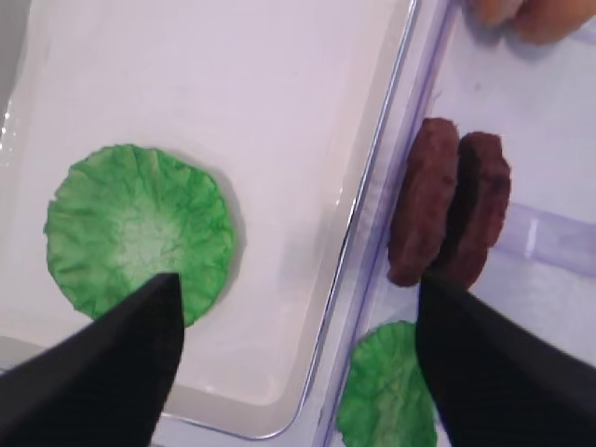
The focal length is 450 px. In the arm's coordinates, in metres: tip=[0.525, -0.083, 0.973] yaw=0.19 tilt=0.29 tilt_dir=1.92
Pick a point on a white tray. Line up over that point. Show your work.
White tray: pixel (264, 90)
Going straight down, the gripper lands at: (310, 219)
Error right in the picture ~ -0.032 m
Error up in the picture ~ 0.088 m
Picture right, in the arm's axes = (cos(yaw), sin(yaw)) = (cos(0.19), sin(0.19)) = (0.982, 0.189)
Picture up, in the arm's axes = (-sin(yaw), cos(yaw)) = (-0.189, 0.982)
Move = error right * picture right + error up * picture up = -0.032 * (0.982, 0.189) + 0.088 * (-0.189, 0.982) = (-0.048, 0.080) m
Target = tip + move = (0.525, -0.083) + (-0.048, 0.080) = (0.477, -0.003) m
Distance to move = sqrt((-0.048)**2 + 0.080**2) = 0.093 m
Lined up before moving (within 0.02 m)? 0.093 >= 0.02, so no
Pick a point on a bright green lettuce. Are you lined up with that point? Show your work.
Bright green lettuce: pixel (135, 214)
Going straight down, the gripper lands at: (310, 219)
Error right in the picture ~ -0.113 m
Error up in the picture ~ 0.004 m
Picture right, in the arm's axes = (cos(yaw), sin(yaw)) = (cos(0.19), sin(0.19)) = (0.982, 0.189)
Picture up, in the arm's axes = (-sin(yaw), cos(yaw)) = (-0.189, 0.982)
Move = error right * picture right + error up * picture up = -0.113 * (0.982, 0.189) + 0.004 * (-0.189, 0.982) = (-0.112, -0.017) m
Target = tip + move = (0.525, -0.083) + (-0.112, -0.017) = (0.413, -0.100) m
Distance to move = sqrt((-0.112)**2 + (-0.017)**2) = 0.113 m
Lined up (within 0.02 m)? 0.113 >= 0.02, so no
